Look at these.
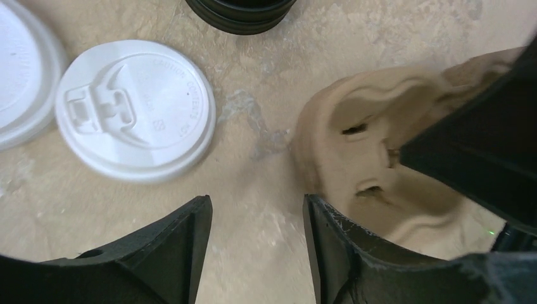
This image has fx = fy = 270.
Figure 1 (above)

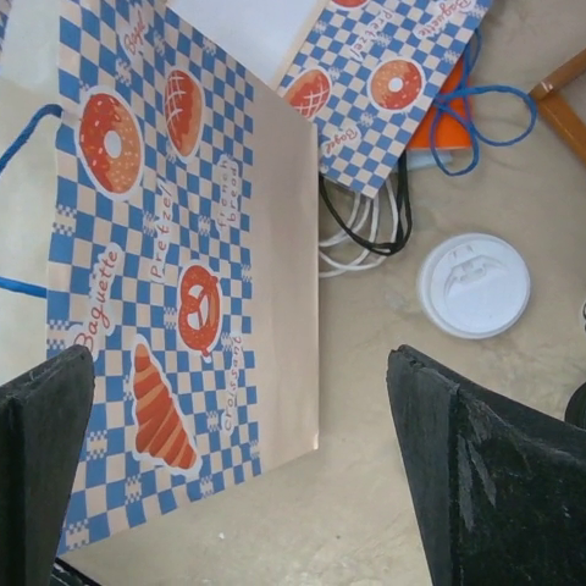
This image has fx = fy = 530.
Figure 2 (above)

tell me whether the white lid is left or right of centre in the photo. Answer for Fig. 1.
Left.
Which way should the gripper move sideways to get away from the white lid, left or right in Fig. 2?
Left.
